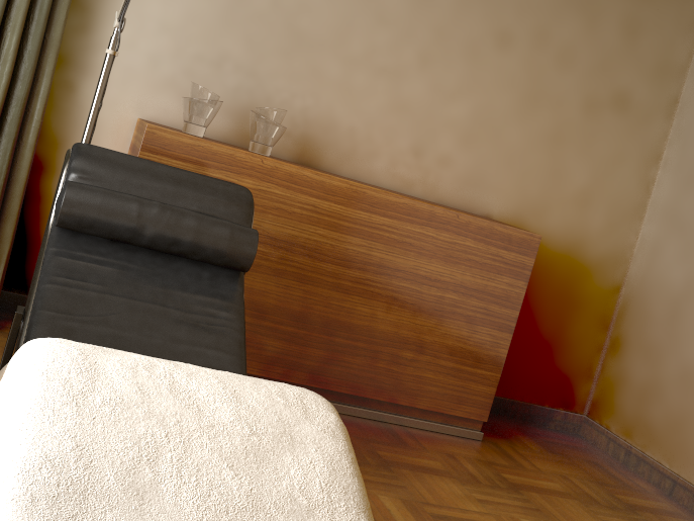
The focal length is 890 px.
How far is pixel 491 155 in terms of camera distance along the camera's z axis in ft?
13.3

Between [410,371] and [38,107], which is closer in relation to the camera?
[38,107]

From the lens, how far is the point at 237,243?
2.55m

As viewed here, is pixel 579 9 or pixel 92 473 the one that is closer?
pixel 92 473

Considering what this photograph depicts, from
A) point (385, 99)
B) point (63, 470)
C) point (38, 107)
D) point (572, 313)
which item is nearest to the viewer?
point (63, 470)

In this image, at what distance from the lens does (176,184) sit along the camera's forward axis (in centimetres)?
265

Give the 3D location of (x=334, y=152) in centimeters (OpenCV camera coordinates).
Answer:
(-5, -47, 384)

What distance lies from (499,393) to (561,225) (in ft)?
2.78

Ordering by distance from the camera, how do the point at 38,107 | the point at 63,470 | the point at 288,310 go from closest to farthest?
the point at 63,470
the point at 38,107
the point at 288,310

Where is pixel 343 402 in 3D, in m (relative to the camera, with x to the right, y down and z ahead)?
(-0.01, 0.56, 3.62)

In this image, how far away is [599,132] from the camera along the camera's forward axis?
4.21 metres

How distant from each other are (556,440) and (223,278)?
223 cm

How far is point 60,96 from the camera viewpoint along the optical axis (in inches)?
136

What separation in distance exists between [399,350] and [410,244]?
43 centimetres

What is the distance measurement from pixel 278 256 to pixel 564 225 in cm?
156

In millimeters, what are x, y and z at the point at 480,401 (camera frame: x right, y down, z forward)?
(553, 578, 3777)

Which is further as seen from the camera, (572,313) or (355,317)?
(572,313)

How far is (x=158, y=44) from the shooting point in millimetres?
3523

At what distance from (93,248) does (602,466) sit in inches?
100

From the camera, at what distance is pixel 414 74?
388cm

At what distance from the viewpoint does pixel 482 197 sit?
4091 millimetres

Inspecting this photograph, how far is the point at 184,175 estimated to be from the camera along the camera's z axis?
2.71 meters

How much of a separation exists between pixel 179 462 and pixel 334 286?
2072 millimetres
